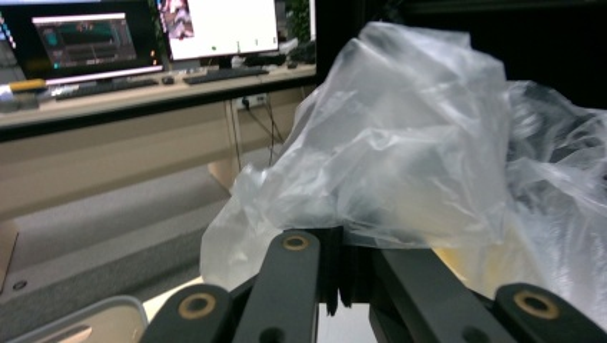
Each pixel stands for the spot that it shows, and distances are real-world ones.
> Please estimate how far the spot at pixel x=224, y=113 lies from the spot at pixel x=175, y=115.
0.8 ft
> The spot at pixel x=113, y=209 is how far from the camera?
6.4 ft
> How far into the scene is the spot at pixel x=173, y=186, counting from the camera?
7.1 ft
> Let me know the depth of the spot at pixel x=30, y=310.
4.2 ft
> Say how far the spot at pixel x=30, y=310 is from the spot at pixel x=425, y=159.
5.7 ft
